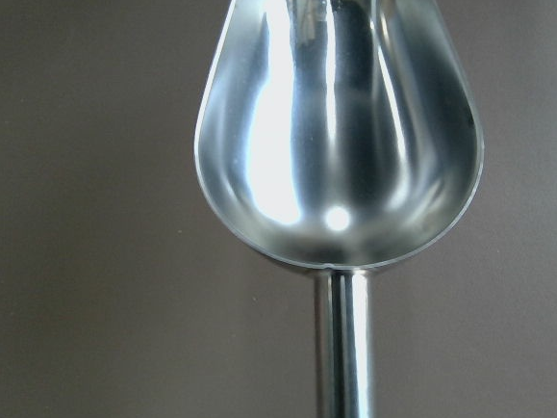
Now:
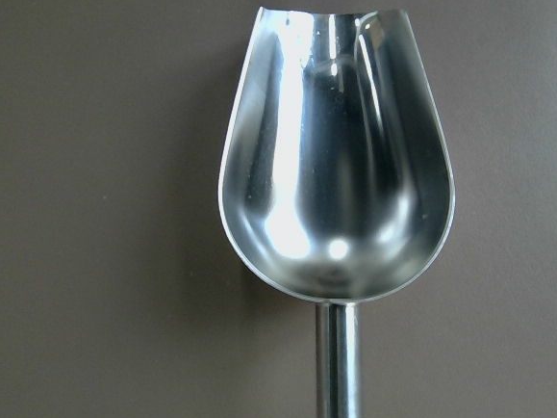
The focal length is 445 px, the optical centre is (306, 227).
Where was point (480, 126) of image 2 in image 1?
[503, 178]
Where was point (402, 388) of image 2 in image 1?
[436, 402]
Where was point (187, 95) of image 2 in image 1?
hidden
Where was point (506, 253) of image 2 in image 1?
[525, 286]
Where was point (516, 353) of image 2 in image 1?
[534, 373]
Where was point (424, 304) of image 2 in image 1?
[456, 329]
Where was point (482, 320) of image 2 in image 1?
[505, 343]
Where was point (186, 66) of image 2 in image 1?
hidden
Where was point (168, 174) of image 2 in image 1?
hidden
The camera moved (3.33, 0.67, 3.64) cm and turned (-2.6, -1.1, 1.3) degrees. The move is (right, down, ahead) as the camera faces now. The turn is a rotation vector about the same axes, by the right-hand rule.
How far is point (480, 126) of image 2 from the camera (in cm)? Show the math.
Match in image 1: (503, 178)
Lens distortion: small
With the camera's turn undone = (503, 178) rotated by (2.6, 1.1, -1.3) degrees = (513, 152)
Disparity in x = 513 - 480 = 33 px
Pixels from centre = 513 - 306 = 207 px
Depth = (focal length · move right - pixels from centre · move ahead) / disparity = (445 · 3.33 - 207 · 3.64) / 33 = (1481.85 - 753.48) / 33 = 728.37 / 33 = 22.1 cm
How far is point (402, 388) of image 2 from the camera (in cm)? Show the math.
Match in image 1: (436, 402)
Lens distortion: small
With the camera's turn undone = (436, 402) rotated by (2.6, 1.1, -1.3) degrees = (447, 377)
Disparity in x = 447 - 402 = 45 px
Pixels from centre = 447 - 306 = 141 px
Depth = (focal length · move right - pixels from centre · move ahead) / disparity = (445 · 3.33 - 141 · 3.64) / 45 = (1481.85 - 513.24) / 45 = 968.61 / 45 = 21.5 cm
